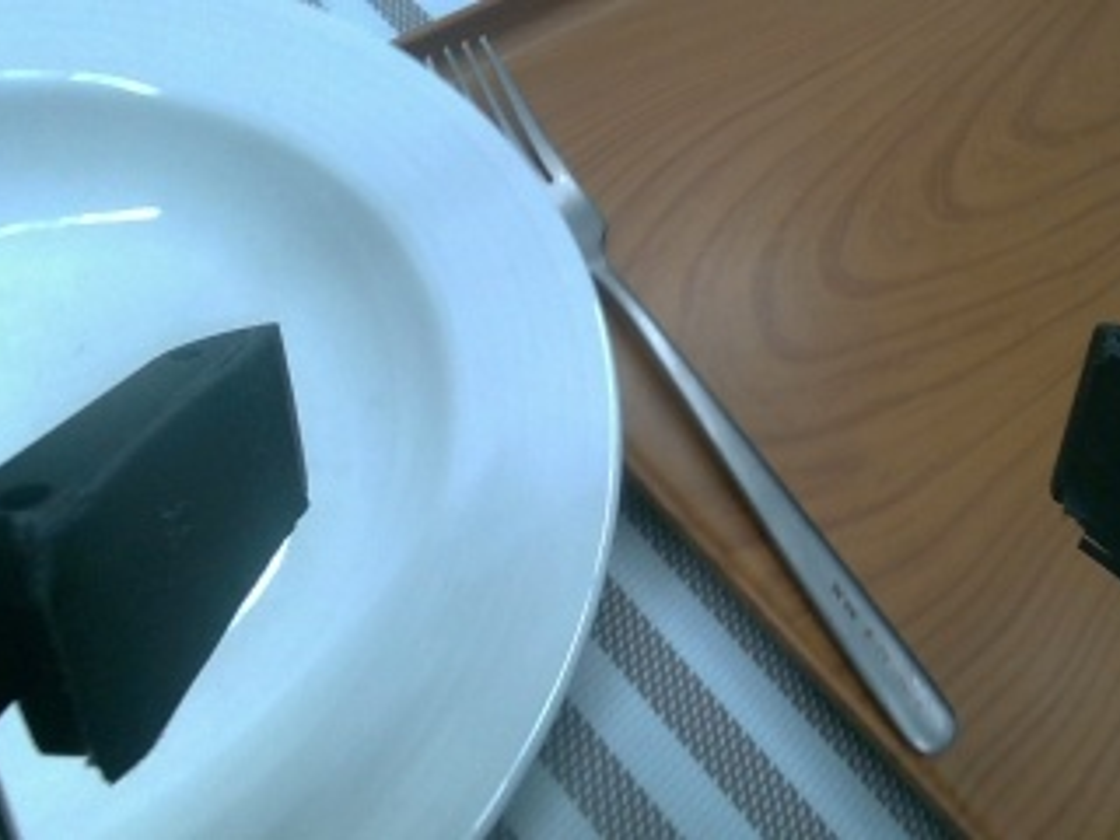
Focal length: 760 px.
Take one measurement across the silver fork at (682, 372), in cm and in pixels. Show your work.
Actual size ~ 20.9 cm
Edges: (455, 49), (945, 745)
Size in pixels = sqrt((945 - 455)**2 + (745 - 49)**2) = 851 px
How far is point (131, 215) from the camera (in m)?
0.167
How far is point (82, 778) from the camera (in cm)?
12.6
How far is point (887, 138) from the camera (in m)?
0.223
